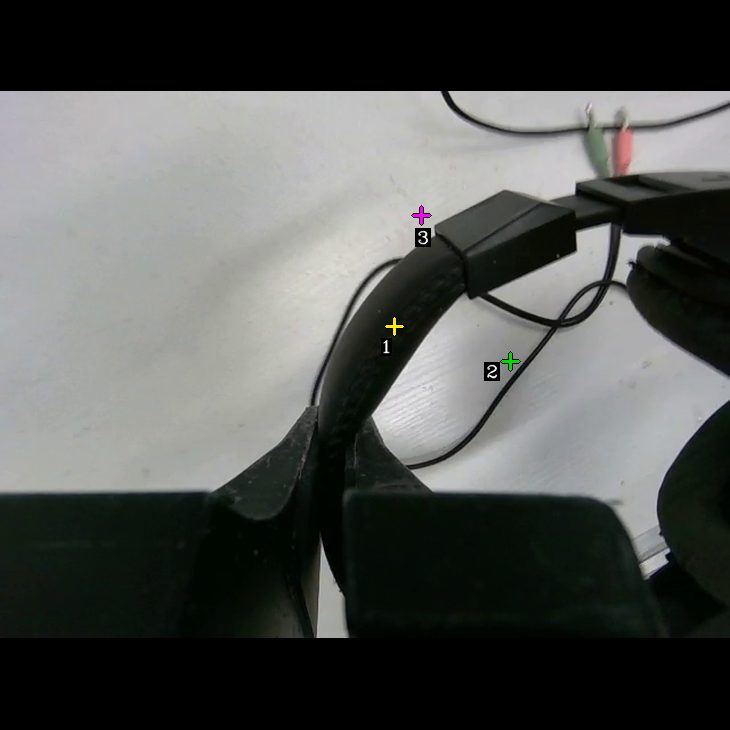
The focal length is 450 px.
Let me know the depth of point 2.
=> 28.7 centimetres
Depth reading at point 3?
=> 27.3 centimetres
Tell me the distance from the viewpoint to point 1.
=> 10.2 centimetres
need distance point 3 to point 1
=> 19.3 centimetres
